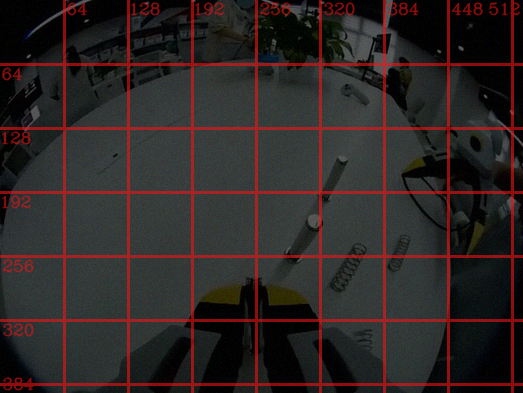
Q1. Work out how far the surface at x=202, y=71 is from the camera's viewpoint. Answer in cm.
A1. 70.3

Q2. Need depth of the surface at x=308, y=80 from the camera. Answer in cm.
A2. 59.8

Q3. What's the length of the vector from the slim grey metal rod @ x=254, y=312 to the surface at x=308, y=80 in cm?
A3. 76.7

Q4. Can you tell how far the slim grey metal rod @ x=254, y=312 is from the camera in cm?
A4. 9.7

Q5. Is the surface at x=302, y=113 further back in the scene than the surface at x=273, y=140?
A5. Yes

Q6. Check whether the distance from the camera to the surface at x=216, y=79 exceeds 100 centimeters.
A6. No

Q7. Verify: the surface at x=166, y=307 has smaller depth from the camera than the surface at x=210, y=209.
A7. Yes

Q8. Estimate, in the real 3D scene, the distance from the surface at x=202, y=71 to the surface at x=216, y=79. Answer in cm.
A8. 26.3

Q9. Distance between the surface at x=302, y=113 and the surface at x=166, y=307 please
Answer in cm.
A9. 42.0

